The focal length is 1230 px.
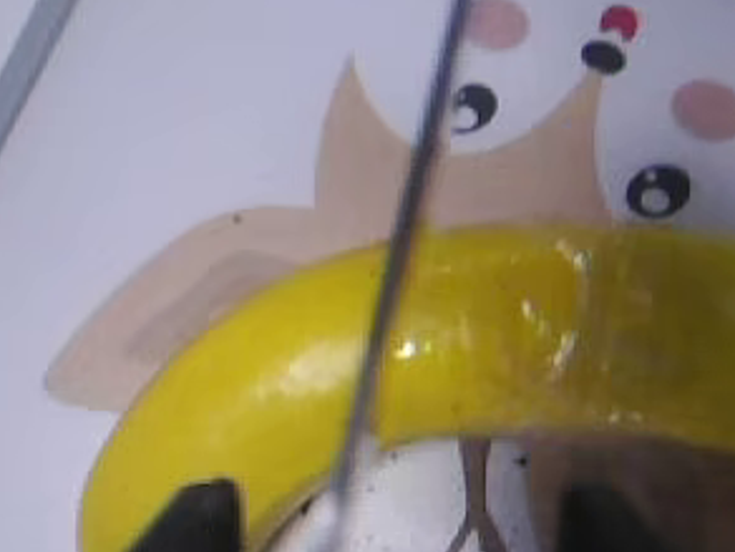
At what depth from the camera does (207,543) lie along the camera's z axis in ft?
0.340

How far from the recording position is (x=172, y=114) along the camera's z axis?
9.31 inches

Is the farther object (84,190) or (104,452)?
(84,190)

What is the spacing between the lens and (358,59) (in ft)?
0.758

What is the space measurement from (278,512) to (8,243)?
0.263 ft

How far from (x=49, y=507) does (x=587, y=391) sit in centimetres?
10.4

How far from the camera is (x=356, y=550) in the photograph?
218 mm

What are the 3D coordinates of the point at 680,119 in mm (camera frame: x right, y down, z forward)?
(56, -28, 219)

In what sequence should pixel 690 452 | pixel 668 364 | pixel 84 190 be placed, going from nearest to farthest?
pixel 668 364 → pixel 690 452 → pixel 84 190

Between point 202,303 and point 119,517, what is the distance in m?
0.046

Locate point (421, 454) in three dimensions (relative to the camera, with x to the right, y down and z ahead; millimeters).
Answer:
(10, 32, 218)

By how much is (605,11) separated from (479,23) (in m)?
0.023

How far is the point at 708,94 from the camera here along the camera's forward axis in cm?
21.9

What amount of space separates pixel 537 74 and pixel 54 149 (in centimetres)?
9.4

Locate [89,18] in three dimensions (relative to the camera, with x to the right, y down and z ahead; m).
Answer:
(-0.055, -0.051, 0.243)

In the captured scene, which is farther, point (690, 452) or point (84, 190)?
point (84, 190)

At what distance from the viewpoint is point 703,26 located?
221 millimetres

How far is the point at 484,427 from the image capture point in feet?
0.626

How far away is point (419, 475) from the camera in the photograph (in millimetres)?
218

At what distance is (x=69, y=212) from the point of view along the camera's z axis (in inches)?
9.35

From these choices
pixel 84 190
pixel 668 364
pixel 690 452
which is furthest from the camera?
pixel 84 190

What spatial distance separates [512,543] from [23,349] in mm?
98

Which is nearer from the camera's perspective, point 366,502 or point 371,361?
point 371,361
